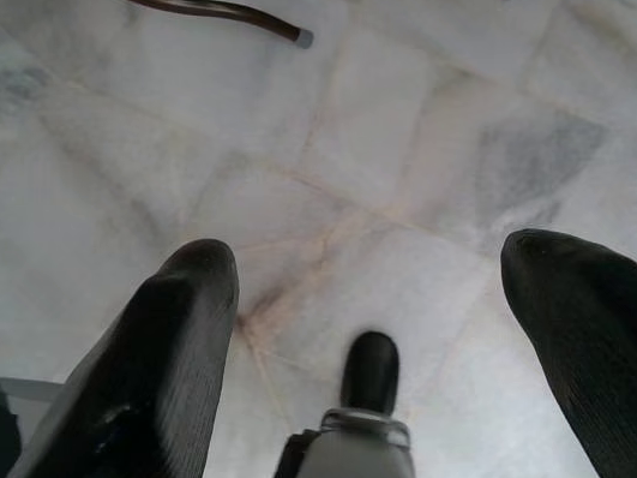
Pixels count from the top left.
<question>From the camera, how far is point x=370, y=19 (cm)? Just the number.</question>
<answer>72.9</answer>
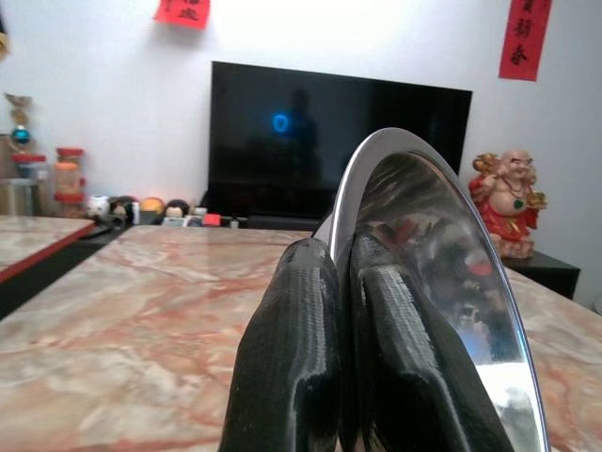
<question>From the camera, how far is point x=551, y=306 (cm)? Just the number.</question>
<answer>65.0</answer>
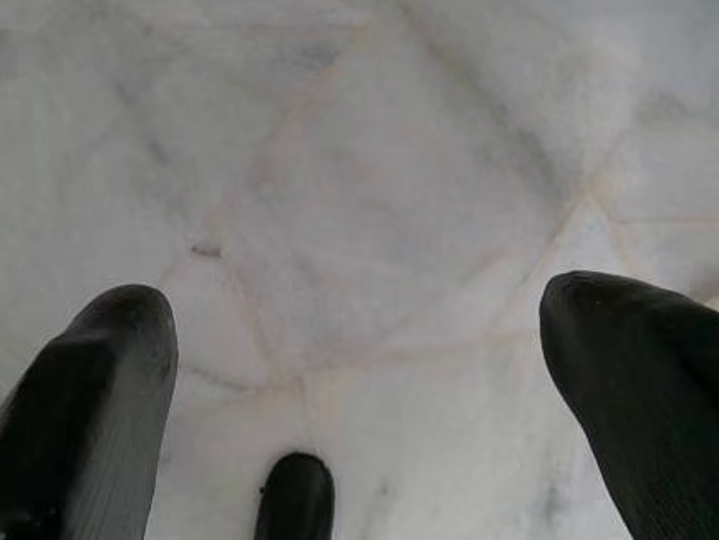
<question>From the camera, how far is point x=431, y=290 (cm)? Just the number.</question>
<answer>69.6</answer>
